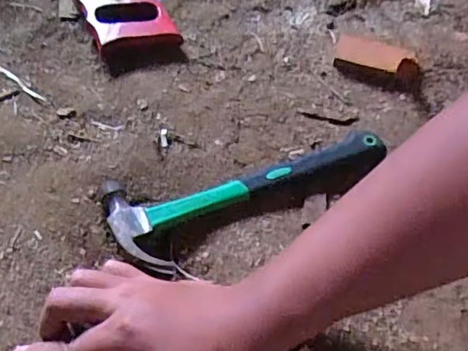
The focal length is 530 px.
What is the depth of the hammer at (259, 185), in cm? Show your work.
Edges: (104, 208), (387, 150)
Physical size parallel to the image plane ≈ 25.6 cm
Apparent size = √((387 − 104)² + (208 − 150)²) = 289 px
Depth = focal length × physical size ÷ apparent size = 530 × 25.6 ÷ 289 = 46.9 cm
